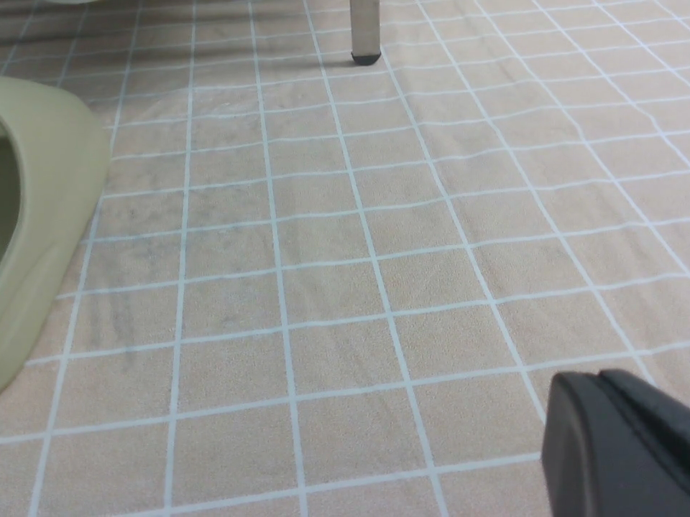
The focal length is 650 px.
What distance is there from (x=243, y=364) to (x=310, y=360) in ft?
0.095

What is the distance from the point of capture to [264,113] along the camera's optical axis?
436 mm

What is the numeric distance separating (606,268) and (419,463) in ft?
0.461

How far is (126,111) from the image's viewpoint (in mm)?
444

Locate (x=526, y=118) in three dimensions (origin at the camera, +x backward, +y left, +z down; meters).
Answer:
(-0.417, -0.115, -0.088)

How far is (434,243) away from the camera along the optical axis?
13.11 inches

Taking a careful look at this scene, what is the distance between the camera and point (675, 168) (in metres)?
0.372

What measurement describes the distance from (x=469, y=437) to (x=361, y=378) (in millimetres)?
50

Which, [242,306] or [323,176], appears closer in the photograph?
[242,306]

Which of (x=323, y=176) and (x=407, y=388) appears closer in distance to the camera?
(x=407, y=388)

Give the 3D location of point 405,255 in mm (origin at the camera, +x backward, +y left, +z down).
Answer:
(-326, -30, -2)

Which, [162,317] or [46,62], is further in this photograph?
[46,62]

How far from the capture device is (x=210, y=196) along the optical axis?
1.214 feet

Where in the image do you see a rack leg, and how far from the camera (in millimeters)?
[365,28], 470 millimeters

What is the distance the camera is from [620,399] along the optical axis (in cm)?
8.8

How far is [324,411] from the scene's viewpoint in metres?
0.259

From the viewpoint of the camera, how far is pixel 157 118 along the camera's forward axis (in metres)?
0.438

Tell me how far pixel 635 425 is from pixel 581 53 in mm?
453
